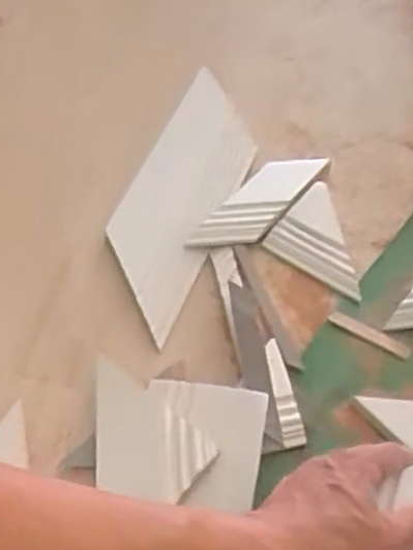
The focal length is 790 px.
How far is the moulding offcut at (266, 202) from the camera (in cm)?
76.7
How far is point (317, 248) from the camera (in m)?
0.731
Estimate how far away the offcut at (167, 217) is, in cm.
77.4
